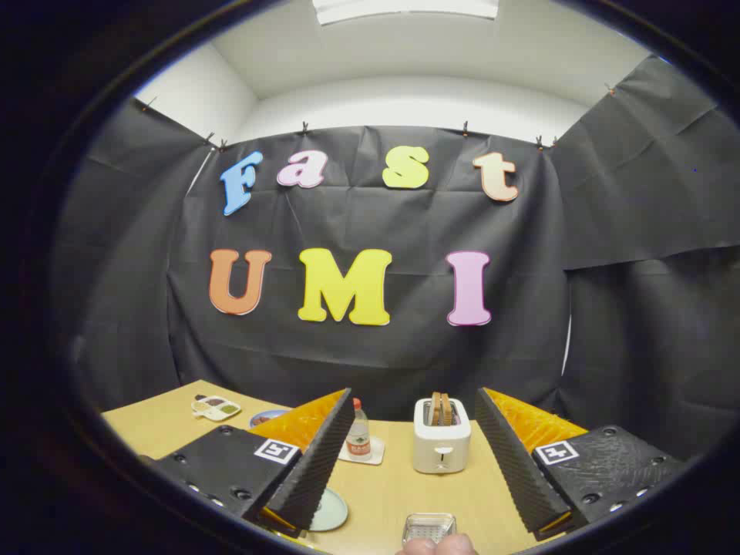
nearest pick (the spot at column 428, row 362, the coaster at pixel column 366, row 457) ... The coaster at pixel column 366, row 457.
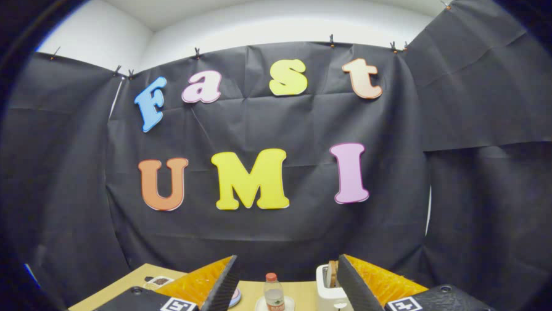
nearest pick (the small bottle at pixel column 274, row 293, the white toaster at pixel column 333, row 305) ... The white toaster.
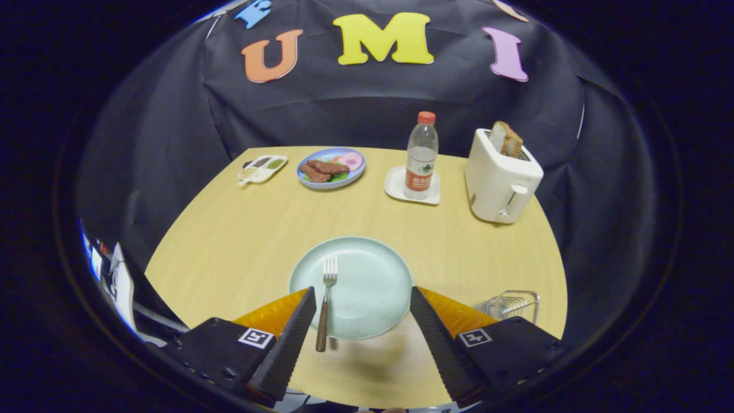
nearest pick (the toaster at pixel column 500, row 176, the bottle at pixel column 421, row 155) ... The toaster.
